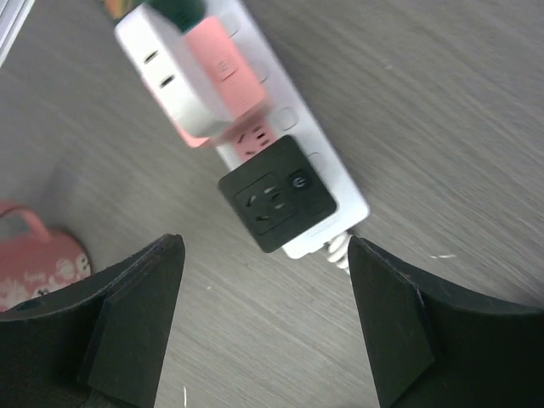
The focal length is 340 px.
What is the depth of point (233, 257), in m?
0.32
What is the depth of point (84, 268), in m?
0.31
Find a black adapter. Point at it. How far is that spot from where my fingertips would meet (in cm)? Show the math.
Where the fingertips would meet: at (265, 246), depth ≈ 14.9 cm
Black adapter: at (276, 193), depth ≈ 21.3 cm
Ahead = object depth - fingertip depth = 21.3 - 14.9 = 6.4 cm
Right of the fingertips ≈ 0.6 cm
Down from the fingertips ≈ -2.6 cm
Straight-line distance = √(ahead² + right² + down²) = √(6.4² + 0.6² + (-2.6)²) = 6.9 cm
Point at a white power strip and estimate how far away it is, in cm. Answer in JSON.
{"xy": [291, 118], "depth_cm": 26.3}
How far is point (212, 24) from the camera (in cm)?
19.8
